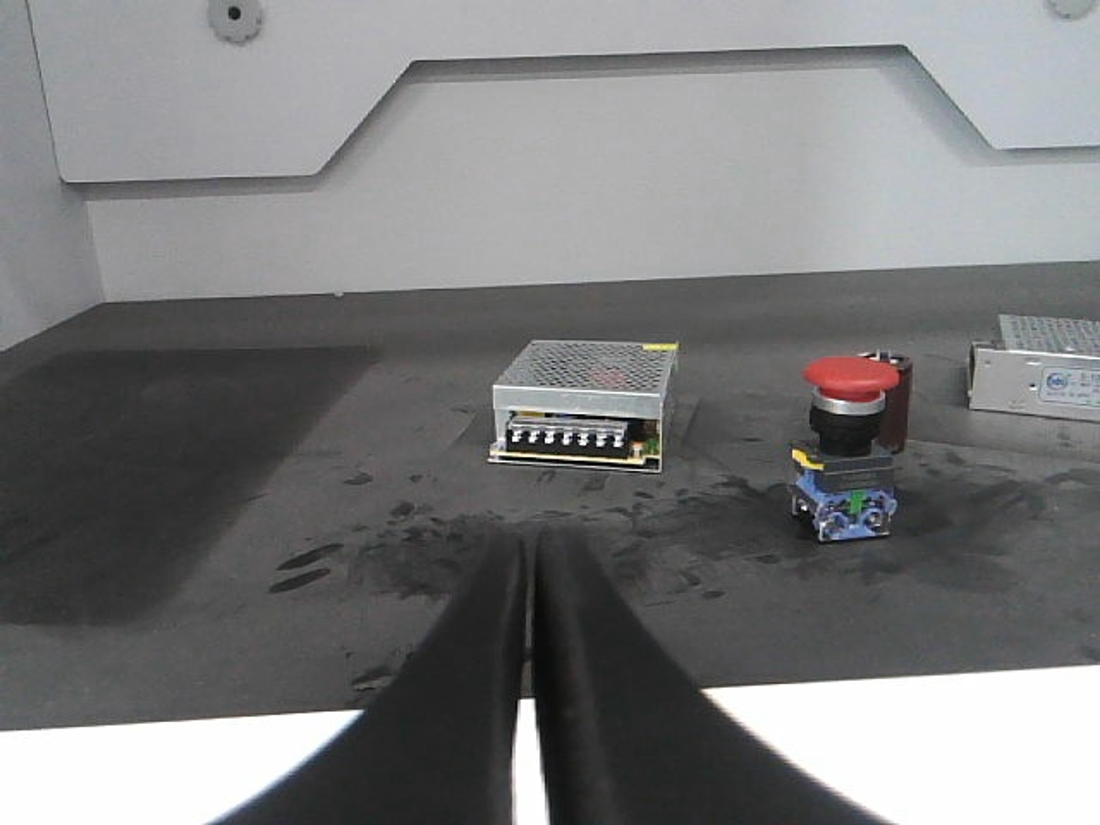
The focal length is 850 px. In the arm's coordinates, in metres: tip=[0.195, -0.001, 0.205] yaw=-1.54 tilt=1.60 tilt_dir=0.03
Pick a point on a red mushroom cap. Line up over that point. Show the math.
Red mushroom cap: pixel (851, 373)
Going straight down, the gripper lands: below the picture
Offset right in the picture ≈ 0.142 m
Offset up in the picture ≈ 0.240 m
Picture right, in the arm's axes = (cos(yaw), sin(yaw)) = (cos(-1.54), sin(-1.54)) = (0.031, -1.000)
Picture up, in the arm's axes = (-sin(yaw), cos(yaw)) = (1.000, 0.031)
Move = offset right × picture right + offset up × picture up = 0.142 × (0.031, -1.000) + 0.240 × (1.000, 0.031) = (0.244, -0.135) m
New position = tip + move = (0.195, -0.001) + (0.244, -0.135) = (0.439, -0.136) m
Length of the move = √(0.244² + (-0.135)²) = 0.279 m
Lined up before the move (within 0.02 m)? 0.279 ≥ 0.02, so no
